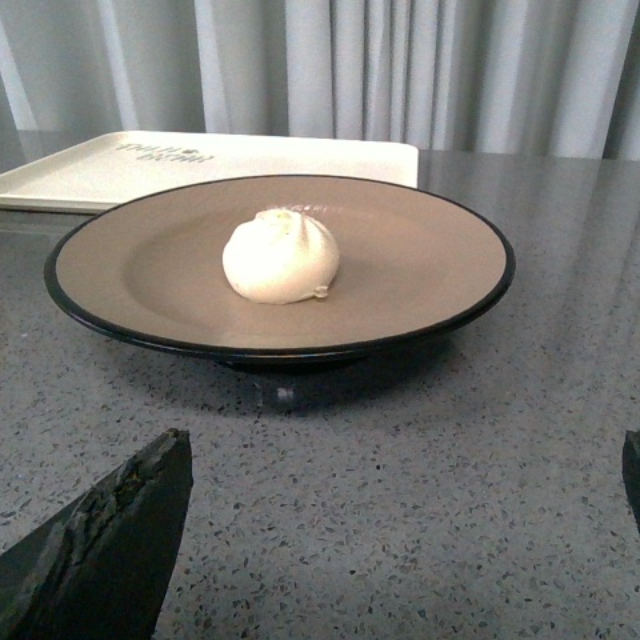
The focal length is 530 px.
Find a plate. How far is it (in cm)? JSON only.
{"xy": [427, 266], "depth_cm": 28.6}
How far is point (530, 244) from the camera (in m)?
0.402
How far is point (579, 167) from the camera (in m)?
0.622
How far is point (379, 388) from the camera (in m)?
0.241
